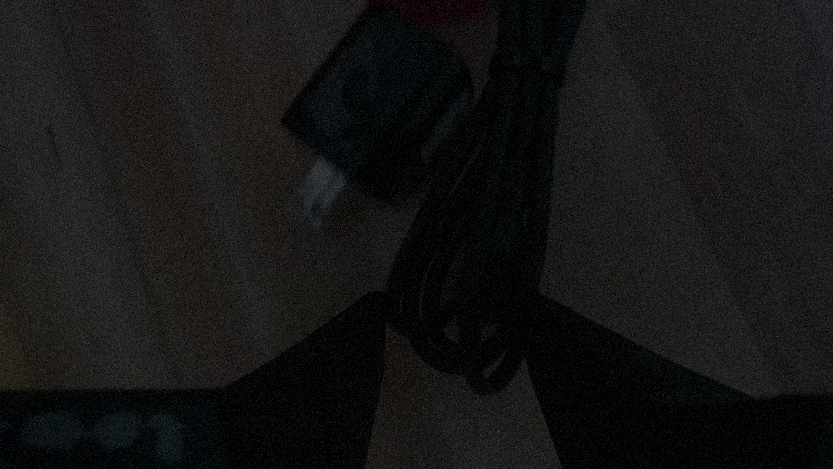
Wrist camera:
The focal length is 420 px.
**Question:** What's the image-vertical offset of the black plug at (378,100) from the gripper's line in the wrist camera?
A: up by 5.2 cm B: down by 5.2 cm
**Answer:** A

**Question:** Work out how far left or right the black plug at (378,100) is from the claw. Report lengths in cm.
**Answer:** left by 1.9 cm

